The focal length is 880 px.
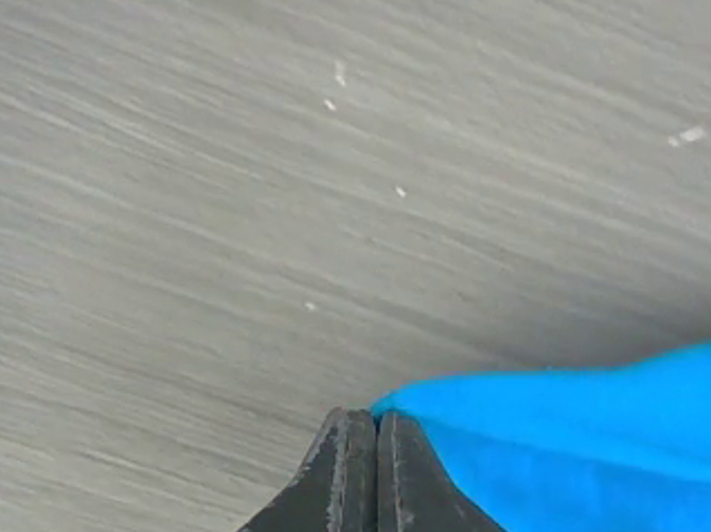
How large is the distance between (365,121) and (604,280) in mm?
144

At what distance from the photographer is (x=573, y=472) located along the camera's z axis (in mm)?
369

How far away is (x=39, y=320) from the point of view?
407 mm

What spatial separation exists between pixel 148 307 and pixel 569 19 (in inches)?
10.34

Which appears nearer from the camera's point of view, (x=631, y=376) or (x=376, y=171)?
(x=631, y=376)

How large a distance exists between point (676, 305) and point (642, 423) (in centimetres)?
9.2

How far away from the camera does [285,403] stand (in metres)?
0.411

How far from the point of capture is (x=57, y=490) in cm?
39.2

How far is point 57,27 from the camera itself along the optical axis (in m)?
0.437

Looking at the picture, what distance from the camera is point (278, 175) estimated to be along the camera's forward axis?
1.423ft

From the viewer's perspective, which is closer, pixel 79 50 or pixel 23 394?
pixel 23 394

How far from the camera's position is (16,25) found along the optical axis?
1.427 feet

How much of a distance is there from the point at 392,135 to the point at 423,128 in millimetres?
17

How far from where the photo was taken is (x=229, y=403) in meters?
0.408

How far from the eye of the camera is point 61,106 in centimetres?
42.9

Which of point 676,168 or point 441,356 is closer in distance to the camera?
point 441,356

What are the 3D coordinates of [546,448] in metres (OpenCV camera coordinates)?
(0.081, 0.078, 0.366)

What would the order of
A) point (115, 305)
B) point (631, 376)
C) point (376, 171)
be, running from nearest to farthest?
point (631, 376) → point (115, 305) → point (376, 171)

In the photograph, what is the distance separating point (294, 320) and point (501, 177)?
0.419 ft

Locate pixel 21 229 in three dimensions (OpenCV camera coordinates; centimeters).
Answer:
(-15.4, -1.6, 41.5)

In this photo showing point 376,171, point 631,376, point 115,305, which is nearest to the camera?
point 631,376

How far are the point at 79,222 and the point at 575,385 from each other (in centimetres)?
24.0

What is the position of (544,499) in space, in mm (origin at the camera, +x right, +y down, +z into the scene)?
(82, 101, 369)
